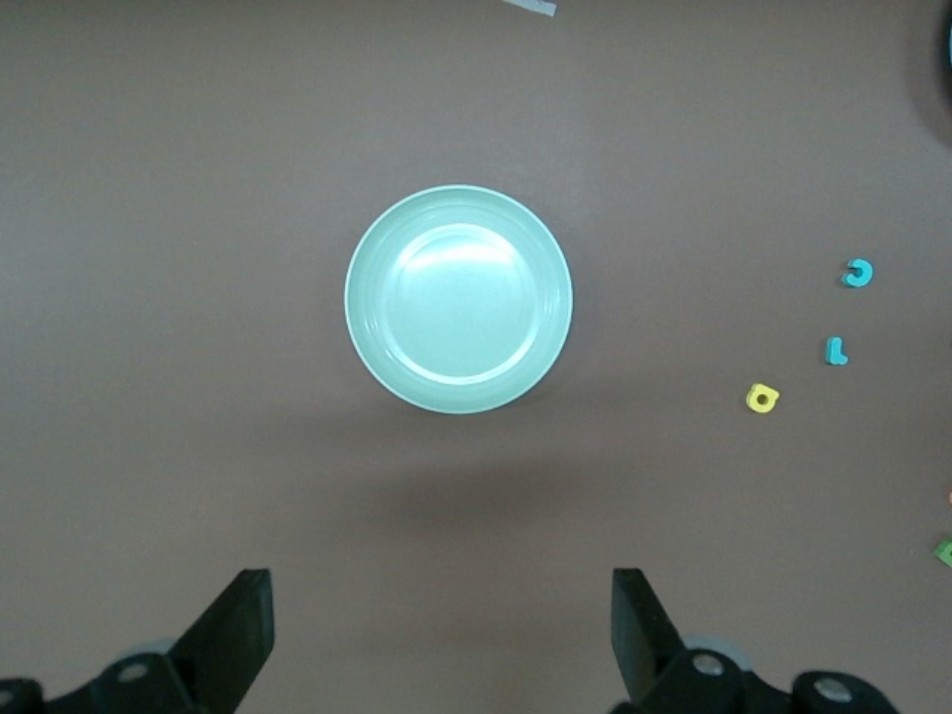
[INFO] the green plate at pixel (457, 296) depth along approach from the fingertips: 365 mm.
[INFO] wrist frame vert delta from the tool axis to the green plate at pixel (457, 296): Up: 91 mm.
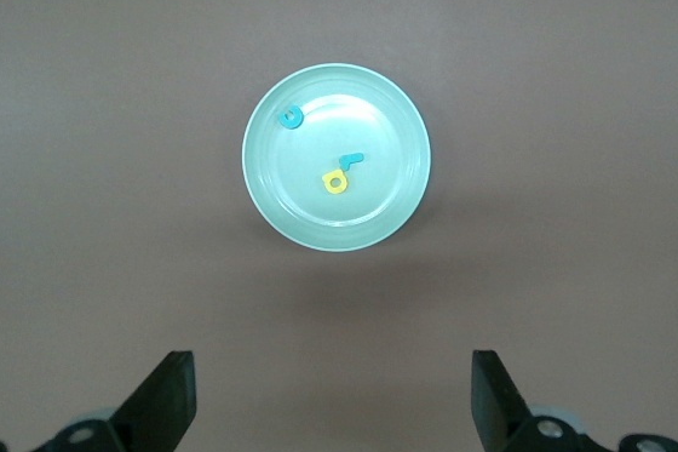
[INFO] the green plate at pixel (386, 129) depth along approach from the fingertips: 352 mm.
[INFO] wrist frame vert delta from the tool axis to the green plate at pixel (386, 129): Up: 90 mm.
